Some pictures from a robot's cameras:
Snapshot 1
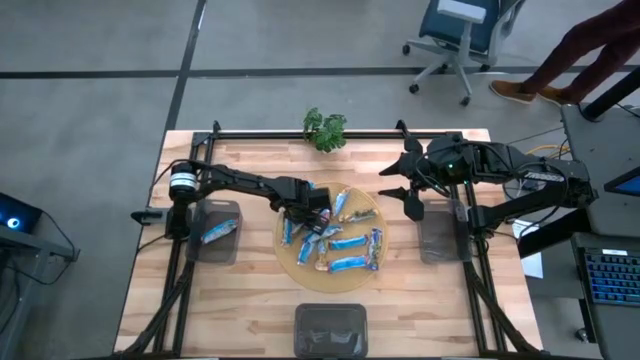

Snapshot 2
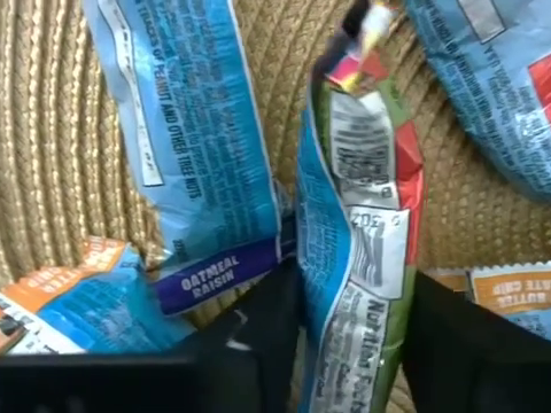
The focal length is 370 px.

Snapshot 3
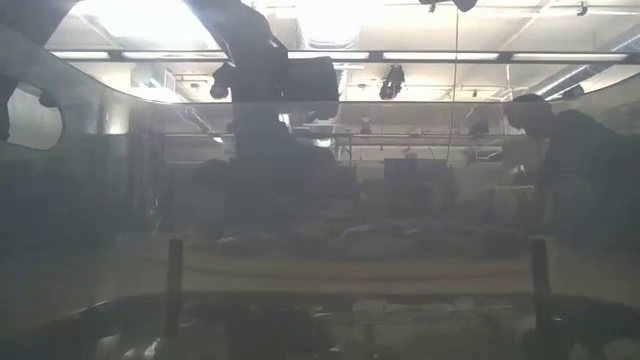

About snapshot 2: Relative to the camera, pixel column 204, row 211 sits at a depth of 7.7 centimeters.
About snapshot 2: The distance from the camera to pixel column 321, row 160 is 6.9 centimeters.
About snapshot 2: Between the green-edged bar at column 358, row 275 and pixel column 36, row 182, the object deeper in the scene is pixel column 36, row 182.
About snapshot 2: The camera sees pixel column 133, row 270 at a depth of 9.2 centimeters.
